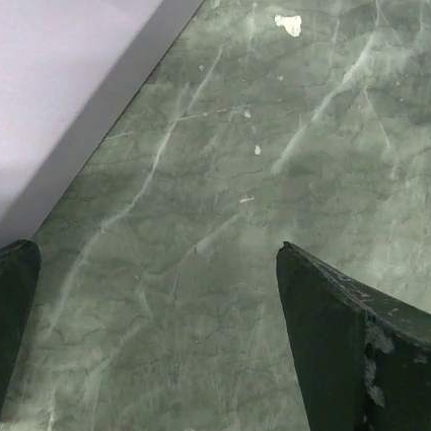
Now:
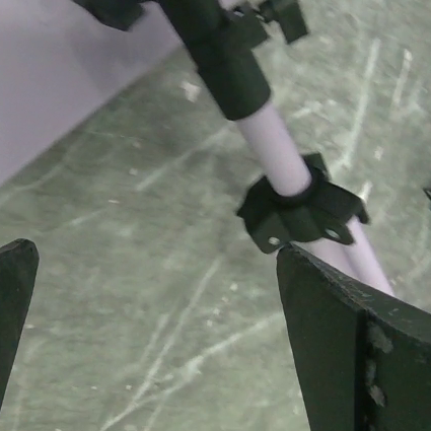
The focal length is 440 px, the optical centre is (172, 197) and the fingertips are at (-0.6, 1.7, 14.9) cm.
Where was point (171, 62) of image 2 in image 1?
[248, 3]
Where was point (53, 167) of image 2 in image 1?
[144, 181]
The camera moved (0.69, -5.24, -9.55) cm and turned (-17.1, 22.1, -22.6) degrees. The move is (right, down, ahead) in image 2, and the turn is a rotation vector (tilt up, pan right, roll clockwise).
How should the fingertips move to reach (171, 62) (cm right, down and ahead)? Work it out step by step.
Same point in image 1: (248, 3)
Lens distortion: small
With the camera's turn undone = (248, 3) rotated by (17.1, -22.1, 22.6) degrees = (188, -152)
Shift in y = -152 − 62 = -214 px
Pixels from centre = -152 − 197 = -349 px
Depth = (focal length × move down − pixels from centre × move ahead) ÷ shift = (440 × (-5.24) − (-349) × (-9.55)) ÷ (-214) = (-2305.6 − 3332.95) ÷ (-214) = -5638.55 ÷ (-214) = 26.3 cm
Right of the camera = (x − centre x) × depth ÷ focal length = (171 − 172) × 26.3 ÷ 440 = -0.1 cm
Down from the camera = (y − centre y) × depth ÷ focal length = (62 − 197) × 26.3 ÷ 440 = -8.1 cm
Offset = (right, down, depth) − fingertips = (-0.1, -8.1, 26.3) − (-0.6, 1.7, 14.9) = (0.5, -9.8, 11.4) cm
Between the fingers? no
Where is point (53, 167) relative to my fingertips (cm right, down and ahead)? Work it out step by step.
Same point in image 1: (144, 181)
Lens distortion: small
With the camera's turn undone = (144, 181) rotated by (17.1, -22.1, 22.6) degrees = (-5, -12)
Shift in y = -12 − 167 = -179 px
Pixels from centre = -12 − 197 = -209 px
Depth = (focal length × move down − pixels from centre × move ahead) ÷ shift = (440 × (-5.24) − (-209) × (-9.55)) ÷ (-179) = (-2305.6 − 1995.95) ÷ (-179) = -4301.55 ÷ (-179) = 24.0 cm
Right of the camera = (x − centre x) × depth ÷ focal length = (53 − 172) × 24.0 ÷ 440 = -6.5 cm
Down from the camera = (y − centre y) × depth ÷ focal length = (167 − 197) × 24.0 ÷ 440 = -1.6 cm
Offset = (right, down, depth) − fingertips = (-6.5, -1.6, 24.0) − (-0.6, 1.7, 14.9) = (-5.9, -3.3, 9.1) cm
Between the fingers? no
